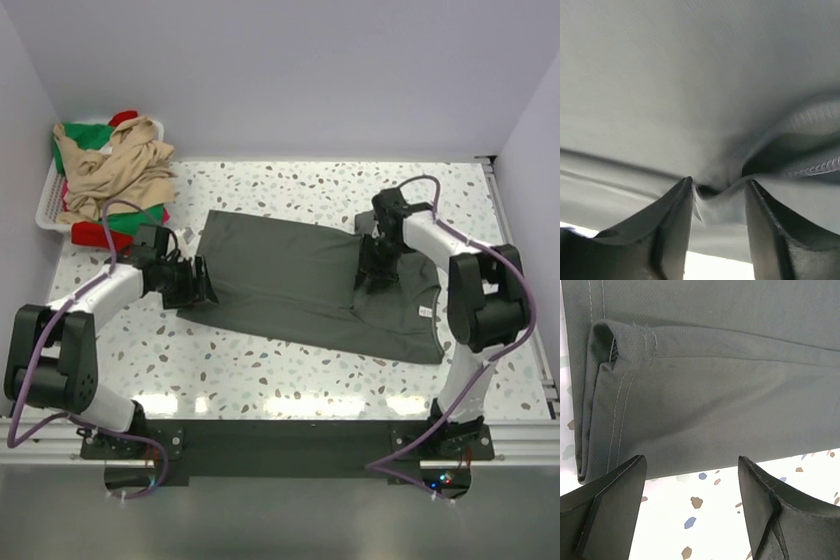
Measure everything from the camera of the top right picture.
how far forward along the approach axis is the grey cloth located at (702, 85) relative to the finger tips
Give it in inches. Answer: 1.3 in
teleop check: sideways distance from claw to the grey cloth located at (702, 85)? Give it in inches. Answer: 0.3 in left
